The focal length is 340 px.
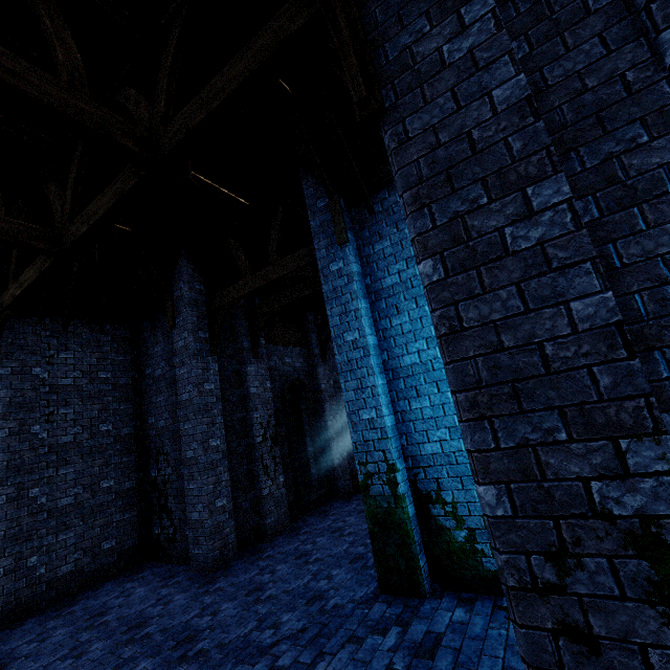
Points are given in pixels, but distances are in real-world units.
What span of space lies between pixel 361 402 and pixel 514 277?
4406 millimetres

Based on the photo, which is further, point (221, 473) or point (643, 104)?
point (221, 473)

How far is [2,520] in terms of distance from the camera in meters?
7.57

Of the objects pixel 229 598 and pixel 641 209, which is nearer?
pixel 641 209

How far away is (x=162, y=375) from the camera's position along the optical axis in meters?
10.2

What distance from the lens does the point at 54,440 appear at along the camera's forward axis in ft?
28.7

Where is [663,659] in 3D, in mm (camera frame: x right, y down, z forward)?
(1572, 1552, 1604)

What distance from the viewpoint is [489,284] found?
2.18m

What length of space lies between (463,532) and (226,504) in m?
6.01

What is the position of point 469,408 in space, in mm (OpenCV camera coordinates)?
(874, 479, 2176)

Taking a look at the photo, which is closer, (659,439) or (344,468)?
(659,439)

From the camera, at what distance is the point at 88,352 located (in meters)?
9.95

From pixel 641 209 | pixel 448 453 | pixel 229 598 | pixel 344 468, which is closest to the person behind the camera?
pixel 641 209

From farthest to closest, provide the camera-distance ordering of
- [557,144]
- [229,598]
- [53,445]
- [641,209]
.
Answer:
[53,445], [229,598], [557,144], [641,209]

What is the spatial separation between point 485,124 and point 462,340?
4.91ft

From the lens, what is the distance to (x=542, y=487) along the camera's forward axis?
192 cm

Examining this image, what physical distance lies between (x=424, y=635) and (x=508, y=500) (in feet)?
12.9

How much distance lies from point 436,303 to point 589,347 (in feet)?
2.99

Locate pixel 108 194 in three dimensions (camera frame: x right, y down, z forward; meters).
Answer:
(-3.45, -2.14, 5.10)

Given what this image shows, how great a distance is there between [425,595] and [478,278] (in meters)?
5.42

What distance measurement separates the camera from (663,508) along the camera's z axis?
165cm

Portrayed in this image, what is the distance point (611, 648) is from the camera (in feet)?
5.59

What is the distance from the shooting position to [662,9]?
219 cm
